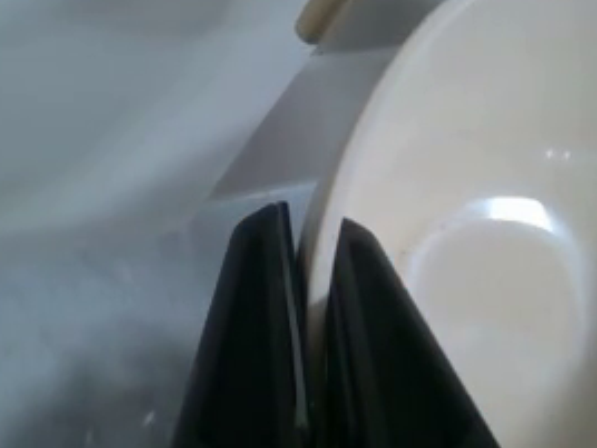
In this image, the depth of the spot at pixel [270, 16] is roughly 28.3 cm.
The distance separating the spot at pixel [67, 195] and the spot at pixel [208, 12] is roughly 23.3 cm.
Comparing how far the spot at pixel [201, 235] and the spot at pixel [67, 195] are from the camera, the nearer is the spot at pixel [67, 195].
